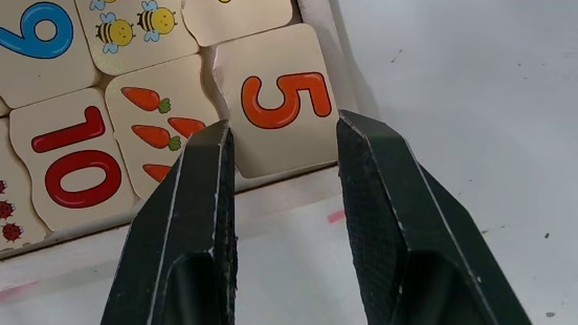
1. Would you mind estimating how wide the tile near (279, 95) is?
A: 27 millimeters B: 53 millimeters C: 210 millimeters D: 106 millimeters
A
